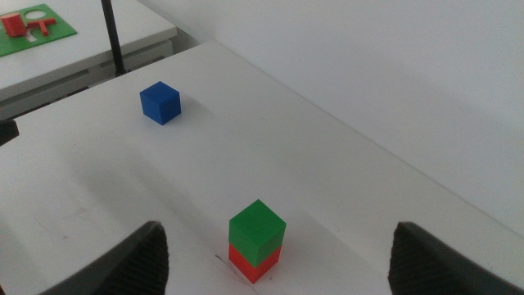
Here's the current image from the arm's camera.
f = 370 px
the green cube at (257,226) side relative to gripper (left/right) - Left
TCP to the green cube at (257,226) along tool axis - 270 mm
